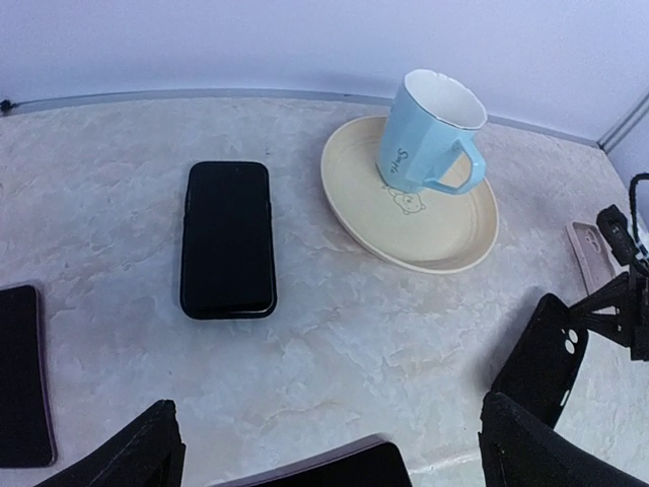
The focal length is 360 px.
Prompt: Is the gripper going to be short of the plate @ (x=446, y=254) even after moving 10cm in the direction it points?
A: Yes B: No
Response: A

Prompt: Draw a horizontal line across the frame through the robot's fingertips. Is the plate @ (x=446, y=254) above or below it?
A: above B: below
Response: A

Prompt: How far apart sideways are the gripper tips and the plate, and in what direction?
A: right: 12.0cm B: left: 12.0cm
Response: A

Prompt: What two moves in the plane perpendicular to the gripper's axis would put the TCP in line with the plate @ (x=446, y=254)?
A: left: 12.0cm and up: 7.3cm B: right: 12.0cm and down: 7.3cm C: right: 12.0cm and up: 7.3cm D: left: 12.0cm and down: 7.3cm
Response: B

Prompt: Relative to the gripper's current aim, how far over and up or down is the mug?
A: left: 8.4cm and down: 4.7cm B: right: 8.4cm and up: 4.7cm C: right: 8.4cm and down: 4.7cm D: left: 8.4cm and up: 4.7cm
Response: B

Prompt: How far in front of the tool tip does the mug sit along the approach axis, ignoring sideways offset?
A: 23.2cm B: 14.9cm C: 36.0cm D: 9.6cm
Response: A

